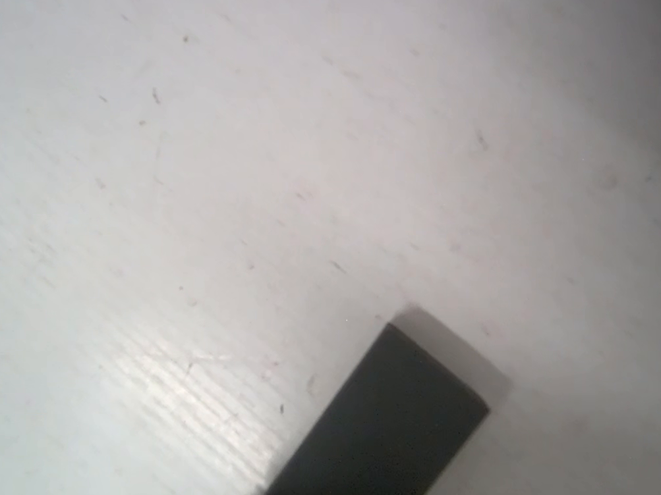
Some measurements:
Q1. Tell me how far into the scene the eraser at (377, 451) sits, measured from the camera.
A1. 8.2 centimetres

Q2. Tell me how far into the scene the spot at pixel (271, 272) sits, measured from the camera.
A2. 8.8 centimetres

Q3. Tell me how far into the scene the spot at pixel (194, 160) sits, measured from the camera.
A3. 8.9 centimetres

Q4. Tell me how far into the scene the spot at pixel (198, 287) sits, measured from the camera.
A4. 9.0 centimetres

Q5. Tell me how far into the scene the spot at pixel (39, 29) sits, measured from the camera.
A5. 9.3 centimetres

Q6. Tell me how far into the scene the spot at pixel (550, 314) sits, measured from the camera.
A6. 8.2 centimetres

